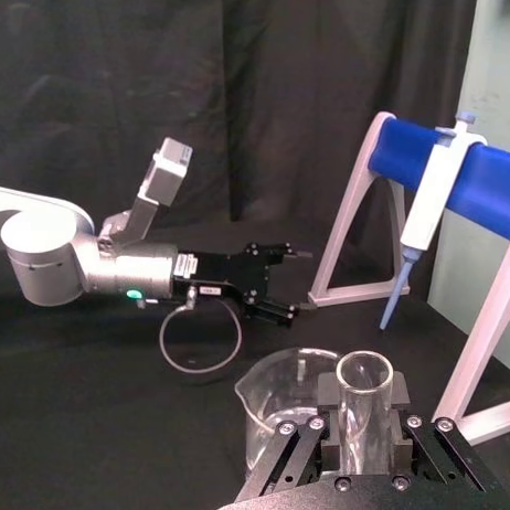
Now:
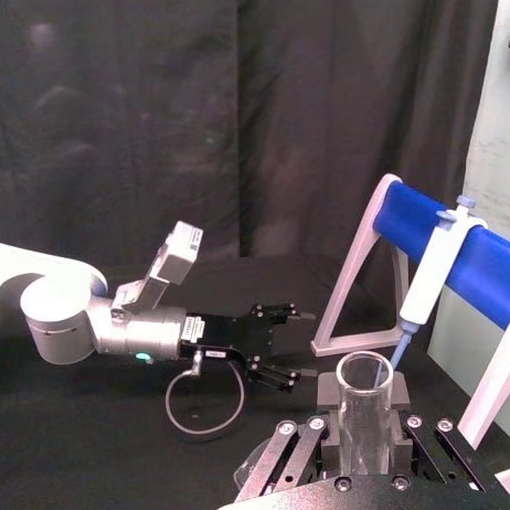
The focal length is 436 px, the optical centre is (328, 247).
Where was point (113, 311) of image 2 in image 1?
[100, 243]
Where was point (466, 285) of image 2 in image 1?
[468, 204]
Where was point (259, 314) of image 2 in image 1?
[255, 252]
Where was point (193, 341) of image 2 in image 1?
[186, 277]
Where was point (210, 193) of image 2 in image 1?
[198, 154]
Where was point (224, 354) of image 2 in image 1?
[219, 291]
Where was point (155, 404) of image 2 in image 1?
[148, 351]
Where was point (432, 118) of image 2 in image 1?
[422, 73]
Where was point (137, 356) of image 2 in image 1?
[128, 294]
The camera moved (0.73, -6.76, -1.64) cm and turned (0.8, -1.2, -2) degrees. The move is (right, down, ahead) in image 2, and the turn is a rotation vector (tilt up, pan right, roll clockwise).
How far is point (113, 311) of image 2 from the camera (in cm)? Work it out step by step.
In image 1: (100, 243)
Lens distortion: small
Without the rotation = (100, 243) rotated by (-0.8, 1.2, 2) degrees = (112, 241)
Shift in y = 241 - 311 = -70 px
Pixels from centre = 241 - 247 = -6 px
Depth = (focal length * move down - pixels from centre * move ahead) / shift = (436 * (-6.76) - (-6) * (-1.64)) / (-70) = (-2947.36 - 9.84) / (-70) = -2957.2 / (-70) = 42.2 cm
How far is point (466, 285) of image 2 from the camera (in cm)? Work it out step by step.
In image 1: (468, 204)
Lens distortion: small
Without the rotation = (468, 204) rotated by (-0.8, 1.2, 2) degrees = (479, 215)
Shift in y = 215 - 285 = -70 px
Pixels from centre = 215 - 247 = -32 px
Depth = (focal length * move down - pixels from centre * move ahead) / shift = (436 * (-6.76) - (-32) * (-1.64)) / (-70) = (-2947.36 - 52.48) / (-70) = -2999.84 / (-70) = 42.9 cm
